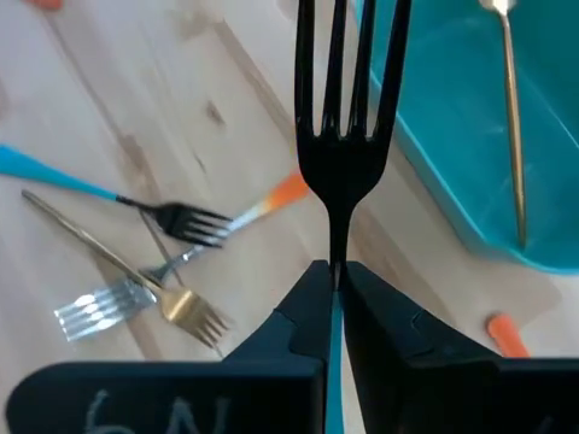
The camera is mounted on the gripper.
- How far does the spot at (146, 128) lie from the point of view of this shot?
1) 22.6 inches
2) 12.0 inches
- 2) 12.0 inches
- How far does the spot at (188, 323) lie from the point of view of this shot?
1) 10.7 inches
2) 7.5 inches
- 1) 10.7 inches
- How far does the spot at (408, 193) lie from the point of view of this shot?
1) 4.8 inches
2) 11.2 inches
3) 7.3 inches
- 2) 11.2 inches
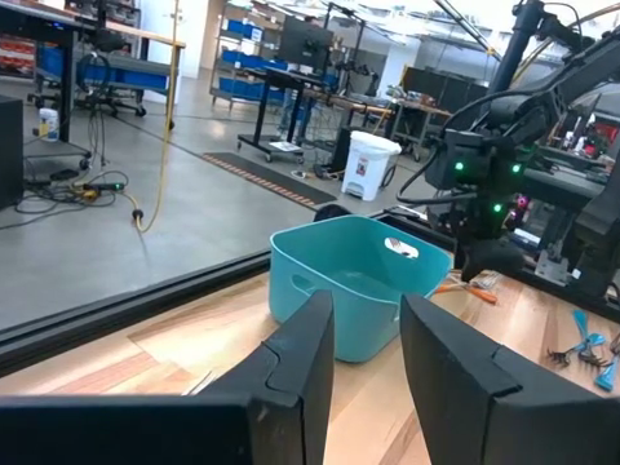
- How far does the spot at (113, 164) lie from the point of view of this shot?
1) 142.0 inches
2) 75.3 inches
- 1) 142.0 inches
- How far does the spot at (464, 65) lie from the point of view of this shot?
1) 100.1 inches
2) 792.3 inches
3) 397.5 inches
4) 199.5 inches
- 4) 199.5 inches
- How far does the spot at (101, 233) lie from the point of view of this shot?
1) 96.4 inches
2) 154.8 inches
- 1) 96.4 inches
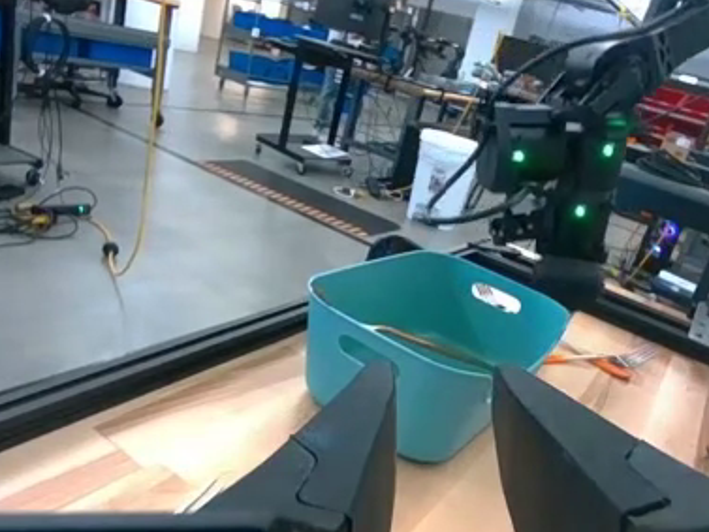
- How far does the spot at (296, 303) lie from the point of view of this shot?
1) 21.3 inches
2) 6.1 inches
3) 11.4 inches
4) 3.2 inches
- 1) 21.3 inches
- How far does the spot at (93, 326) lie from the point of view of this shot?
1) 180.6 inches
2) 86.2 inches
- 2) 86.2 inches
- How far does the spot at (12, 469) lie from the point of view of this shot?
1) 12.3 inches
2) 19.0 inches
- 1) 12.3 inches
